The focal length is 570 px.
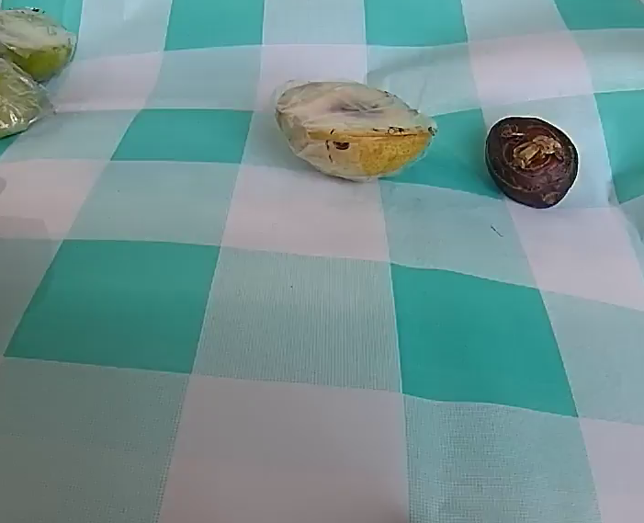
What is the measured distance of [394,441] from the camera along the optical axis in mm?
139

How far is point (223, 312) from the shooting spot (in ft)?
0.55

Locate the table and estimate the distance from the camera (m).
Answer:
[311, 434], 0.137 m

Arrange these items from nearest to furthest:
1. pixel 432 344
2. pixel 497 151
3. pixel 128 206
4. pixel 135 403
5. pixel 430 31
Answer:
pixel 135 403 → pixel 432 344 → pixel 128 206 → pixel 497 151 → pixel 430 31

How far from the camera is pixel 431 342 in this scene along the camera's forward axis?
6.63 inches

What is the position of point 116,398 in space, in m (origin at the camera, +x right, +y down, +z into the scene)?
(-0.054, 0.035, 0.138)

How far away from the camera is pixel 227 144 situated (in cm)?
24.9

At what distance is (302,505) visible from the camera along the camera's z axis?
121 millimetres

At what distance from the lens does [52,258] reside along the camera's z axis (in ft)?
0.59

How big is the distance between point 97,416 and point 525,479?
0.373ft

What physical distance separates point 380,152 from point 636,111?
0.14 metres

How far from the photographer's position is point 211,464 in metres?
0.13

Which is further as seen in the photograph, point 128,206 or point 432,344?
point 128,206

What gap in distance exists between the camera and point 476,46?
289 millimetres

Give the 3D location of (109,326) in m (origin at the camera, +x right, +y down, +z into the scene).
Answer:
(-0.062, 0.018, 0.157)

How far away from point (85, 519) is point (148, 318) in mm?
66

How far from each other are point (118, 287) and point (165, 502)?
3.04 inches
